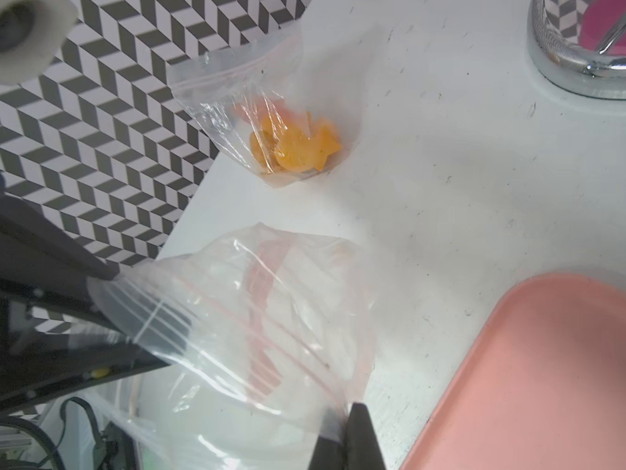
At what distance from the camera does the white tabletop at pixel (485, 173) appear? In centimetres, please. 22
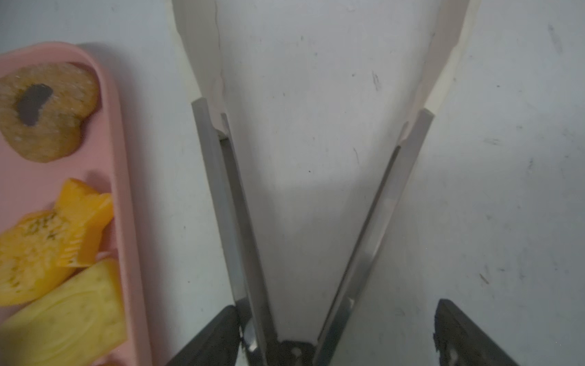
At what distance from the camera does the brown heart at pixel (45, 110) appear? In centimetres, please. 13
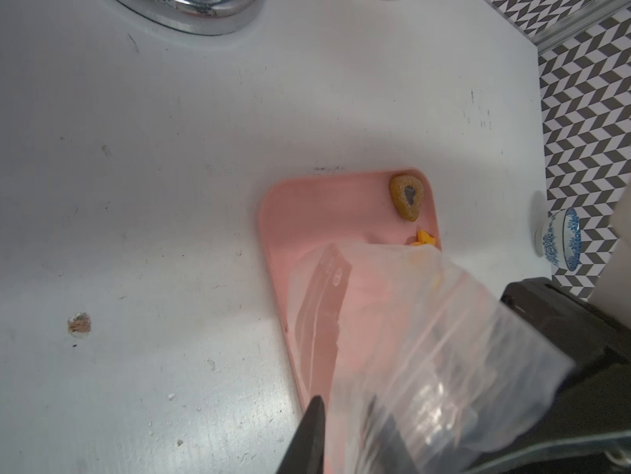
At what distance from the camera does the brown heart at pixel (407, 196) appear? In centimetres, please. 31
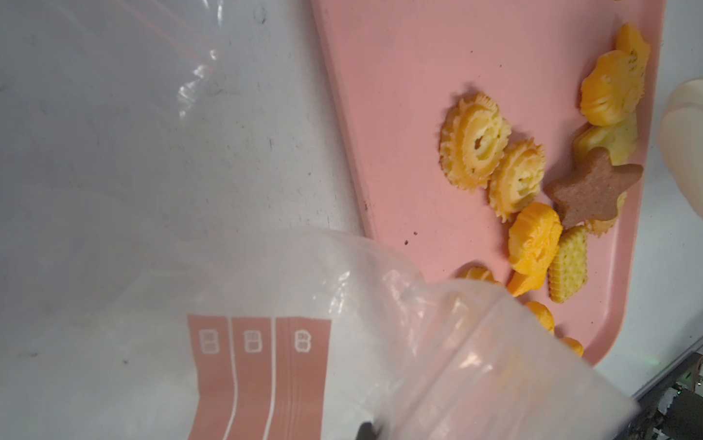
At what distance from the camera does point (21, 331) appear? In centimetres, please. 10
